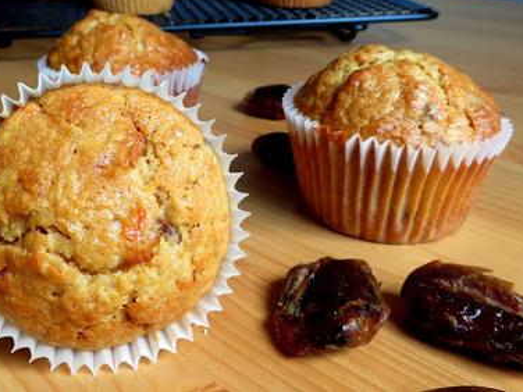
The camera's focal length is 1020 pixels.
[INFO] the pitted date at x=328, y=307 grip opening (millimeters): 24
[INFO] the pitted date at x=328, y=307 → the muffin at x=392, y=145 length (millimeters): 63
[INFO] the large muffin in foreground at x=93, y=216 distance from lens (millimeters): 246
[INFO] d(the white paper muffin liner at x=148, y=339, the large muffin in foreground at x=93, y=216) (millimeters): 40
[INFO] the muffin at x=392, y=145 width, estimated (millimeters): 65
